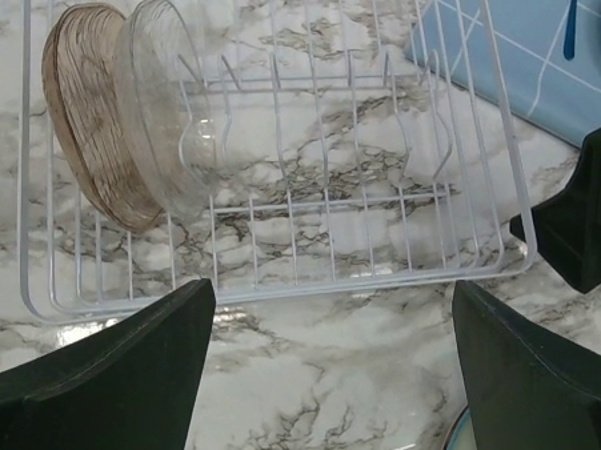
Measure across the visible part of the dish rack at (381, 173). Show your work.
True size ≈ 41.3 cm
Opposite edges: (21, 111), (509, 111)
Apparent size = 509 - 21 = 488 px
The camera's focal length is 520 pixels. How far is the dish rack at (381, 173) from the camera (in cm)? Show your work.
Distance from the camera = focal length · true size / apparent size = 520 · 41.3 / 488 = 44.0 cm
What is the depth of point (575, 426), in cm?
6.9
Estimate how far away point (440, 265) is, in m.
0.447
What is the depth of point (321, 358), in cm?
41.0
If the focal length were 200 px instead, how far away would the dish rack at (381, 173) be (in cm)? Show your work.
Distance from the camera = focal length · true size / apparent size = 200 · 41.3 / 488 = 16.9 cm
